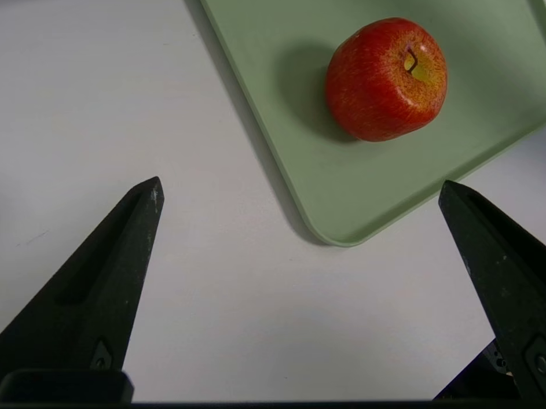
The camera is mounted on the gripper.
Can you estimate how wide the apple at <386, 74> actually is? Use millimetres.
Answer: 80 mm wide.
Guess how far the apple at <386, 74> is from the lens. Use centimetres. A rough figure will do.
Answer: Maybe 22 cm.
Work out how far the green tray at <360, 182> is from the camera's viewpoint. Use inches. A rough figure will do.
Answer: Somewhere near 11 in.
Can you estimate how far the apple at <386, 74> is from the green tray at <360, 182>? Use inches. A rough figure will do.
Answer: Close to 3 in.
